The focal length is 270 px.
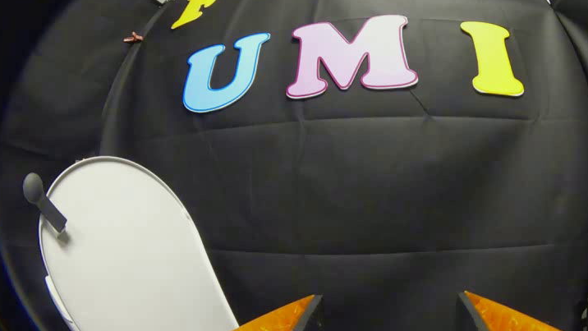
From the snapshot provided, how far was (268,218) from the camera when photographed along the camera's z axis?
0.694m

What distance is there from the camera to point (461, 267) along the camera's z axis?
1.671 ft

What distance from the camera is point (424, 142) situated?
59.2cm

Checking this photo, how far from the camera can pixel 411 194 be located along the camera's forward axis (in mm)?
584

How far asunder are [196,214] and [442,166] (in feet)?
2.305

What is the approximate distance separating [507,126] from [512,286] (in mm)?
494

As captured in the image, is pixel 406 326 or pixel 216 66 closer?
pixel 406 326

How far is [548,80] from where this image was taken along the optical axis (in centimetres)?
48.9

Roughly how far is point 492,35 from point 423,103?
0.385 meters

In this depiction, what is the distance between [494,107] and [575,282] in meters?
0.647

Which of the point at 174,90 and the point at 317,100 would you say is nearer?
the point at 317,100

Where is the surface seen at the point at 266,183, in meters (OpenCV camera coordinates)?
(-0.074, 0.052, 0.712)

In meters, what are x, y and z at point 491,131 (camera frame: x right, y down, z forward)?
(0.479, -0.112, 0.537)

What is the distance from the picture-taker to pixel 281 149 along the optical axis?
2.341ft

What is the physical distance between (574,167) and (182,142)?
46.53 inches

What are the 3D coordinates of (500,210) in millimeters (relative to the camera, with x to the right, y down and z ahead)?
(487, 120, 498)

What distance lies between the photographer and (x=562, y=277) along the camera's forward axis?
387 mm

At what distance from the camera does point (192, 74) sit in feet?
2.915

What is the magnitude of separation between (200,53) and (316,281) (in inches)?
37.63

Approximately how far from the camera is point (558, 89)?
475 mm

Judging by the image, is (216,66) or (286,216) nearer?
(286,216)
